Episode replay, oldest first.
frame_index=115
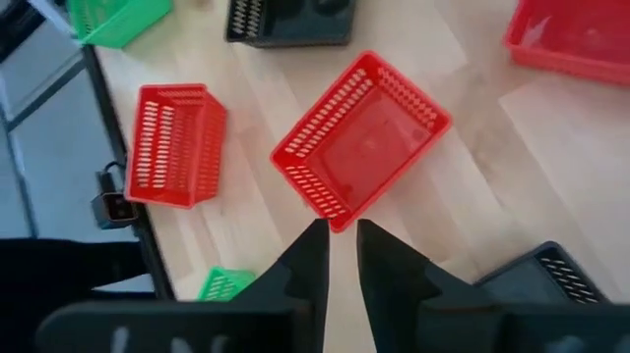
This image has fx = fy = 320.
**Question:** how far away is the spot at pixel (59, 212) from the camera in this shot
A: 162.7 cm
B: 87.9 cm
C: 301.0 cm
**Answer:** A

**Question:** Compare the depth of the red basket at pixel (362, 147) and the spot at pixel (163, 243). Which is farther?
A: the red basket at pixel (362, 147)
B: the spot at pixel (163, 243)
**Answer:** B

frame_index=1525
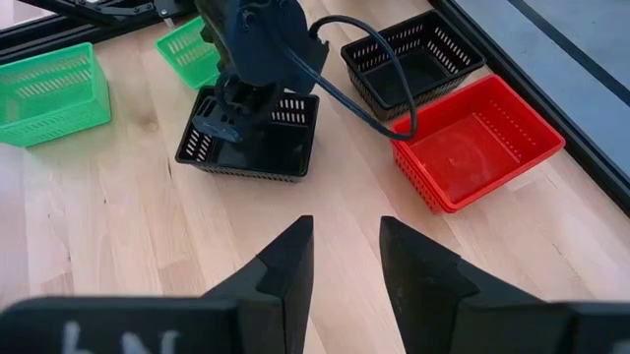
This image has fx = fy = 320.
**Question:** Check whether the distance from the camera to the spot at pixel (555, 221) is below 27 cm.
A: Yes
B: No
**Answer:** B

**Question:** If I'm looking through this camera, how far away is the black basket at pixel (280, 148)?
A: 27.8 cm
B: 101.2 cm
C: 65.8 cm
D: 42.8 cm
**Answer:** D

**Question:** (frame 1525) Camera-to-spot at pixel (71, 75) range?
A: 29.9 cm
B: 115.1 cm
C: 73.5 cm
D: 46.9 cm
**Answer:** D

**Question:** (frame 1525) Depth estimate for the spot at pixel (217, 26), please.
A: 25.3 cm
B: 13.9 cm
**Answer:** A

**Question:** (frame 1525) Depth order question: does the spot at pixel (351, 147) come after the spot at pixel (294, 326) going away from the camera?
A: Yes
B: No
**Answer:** A

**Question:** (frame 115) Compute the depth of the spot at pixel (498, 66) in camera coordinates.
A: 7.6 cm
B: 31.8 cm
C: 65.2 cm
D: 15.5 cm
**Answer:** B

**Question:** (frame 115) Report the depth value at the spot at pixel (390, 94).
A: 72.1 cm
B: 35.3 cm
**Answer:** B

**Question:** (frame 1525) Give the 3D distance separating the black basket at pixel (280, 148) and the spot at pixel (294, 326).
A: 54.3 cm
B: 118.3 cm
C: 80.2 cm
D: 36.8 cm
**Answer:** D

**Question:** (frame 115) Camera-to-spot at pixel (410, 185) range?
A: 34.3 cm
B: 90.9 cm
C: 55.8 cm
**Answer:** A

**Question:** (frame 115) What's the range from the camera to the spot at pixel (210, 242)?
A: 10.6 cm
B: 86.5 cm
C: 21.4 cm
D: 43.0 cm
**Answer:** D

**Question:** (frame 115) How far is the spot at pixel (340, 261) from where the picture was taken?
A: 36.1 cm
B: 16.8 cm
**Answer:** A

